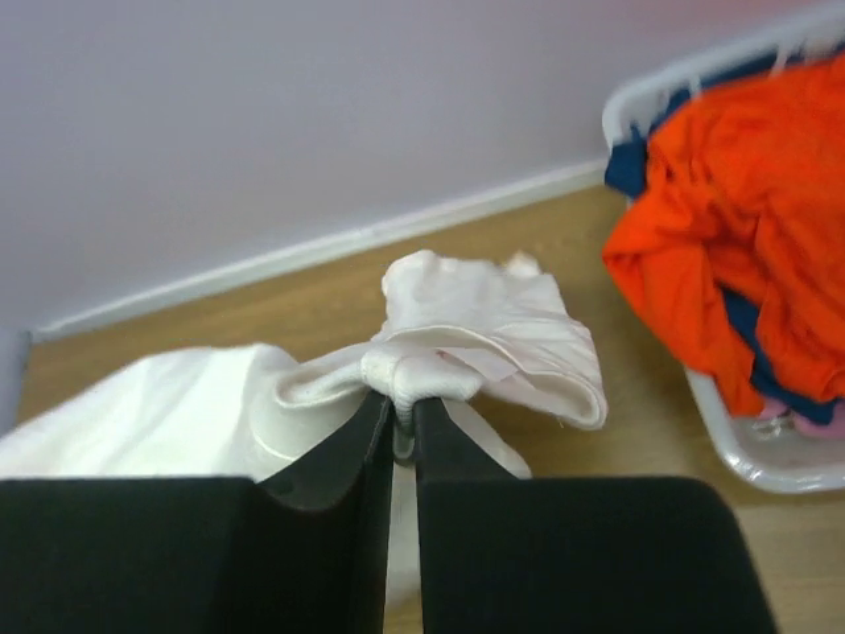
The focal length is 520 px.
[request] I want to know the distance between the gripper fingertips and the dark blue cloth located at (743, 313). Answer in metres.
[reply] 0.350 m
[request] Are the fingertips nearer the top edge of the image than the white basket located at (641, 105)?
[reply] no
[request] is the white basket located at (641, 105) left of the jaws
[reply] no
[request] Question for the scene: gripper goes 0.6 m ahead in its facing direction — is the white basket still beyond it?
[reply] no
